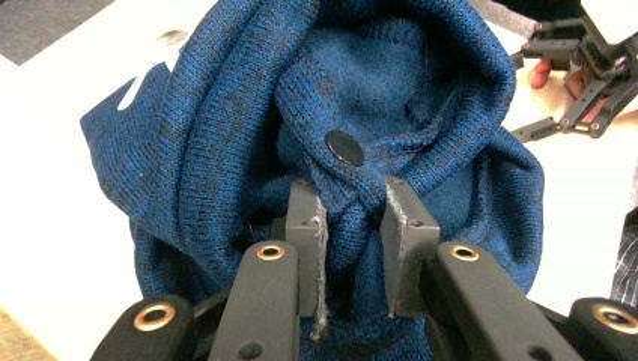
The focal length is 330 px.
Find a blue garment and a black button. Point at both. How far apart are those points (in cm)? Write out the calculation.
Blue garment: pixel (354, 226), depth ≈ 9.4 cm
Black button: pixel (343, 148), depth ≈ 9.5 cm
Gap across the image ≈ 2.3 cm
Depth gap = 9.5 - 9.4 = 0.1 cm
Total distance = √(gap across the image² + depth gap²) = √(2.3² + 0.1²) = 2.3 cm
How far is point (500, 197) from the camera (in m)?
0.122
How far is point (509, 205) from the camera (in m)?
0.118
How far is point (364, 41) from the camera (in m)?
0.116
